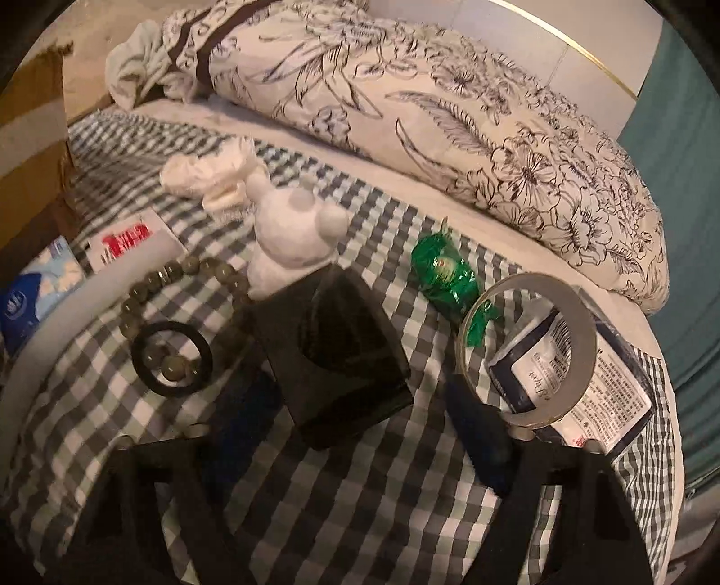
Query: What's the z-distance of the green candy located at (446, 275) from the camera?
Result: around 16 centimeters
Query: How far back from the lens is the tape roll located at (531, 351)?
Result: around 14 centimeters
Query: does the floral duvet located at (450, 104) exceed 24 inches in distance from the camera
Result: no
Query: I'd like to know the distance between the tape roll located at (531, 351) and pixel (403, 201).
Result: around 18 centimeters
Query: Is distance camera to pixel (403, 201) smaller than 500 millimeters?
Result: yes
